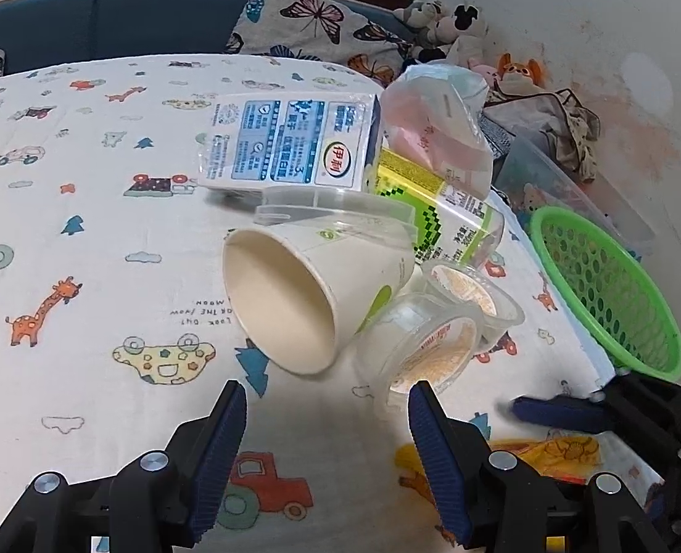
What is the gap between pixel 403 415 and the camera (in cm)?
18.7

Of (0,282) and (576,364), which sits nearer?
(0,282)

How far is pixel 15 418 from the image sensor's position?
118 millimetres

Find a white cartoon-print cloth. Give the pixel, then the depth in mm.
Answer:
[18,245], 176 mm

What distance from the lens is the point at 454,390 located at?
0.678 ft

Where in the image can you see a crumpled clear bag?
[437,121]

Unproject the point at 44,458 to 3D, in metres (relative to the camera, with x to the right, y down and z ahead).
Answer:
(-0.129, 0.078, 0.113)

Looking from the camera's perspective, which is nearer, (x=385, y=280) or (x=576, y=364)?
(x=385, y=280)

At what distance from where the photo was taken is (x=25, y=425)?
0.118 meters

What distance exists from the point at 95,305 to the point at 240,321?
0.082 m

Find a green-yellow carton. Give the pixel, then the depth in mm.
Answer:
(443, 208), 234 mm

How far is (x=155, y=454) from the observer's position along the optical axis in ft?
0.250

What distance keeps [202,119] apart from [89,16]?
3.283ft

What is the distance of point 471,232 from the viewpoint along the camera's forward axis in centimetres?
23.3

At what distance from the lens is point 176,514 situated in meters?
0.061

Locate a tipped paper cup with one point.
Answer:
(301,294)

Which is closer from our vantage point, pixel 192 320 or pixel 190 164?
pixel 192 320

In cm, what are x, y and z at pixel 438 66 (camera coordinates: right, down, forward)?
(6.5, -13.8, 21.7)

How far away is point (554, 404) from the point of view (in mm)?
171

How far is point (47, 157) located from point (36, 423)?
0.227 meters

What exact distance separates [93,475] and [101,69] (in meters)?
0.471

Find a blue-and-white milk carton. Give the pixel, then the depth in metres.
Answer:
[289, 146], 0.210 metres
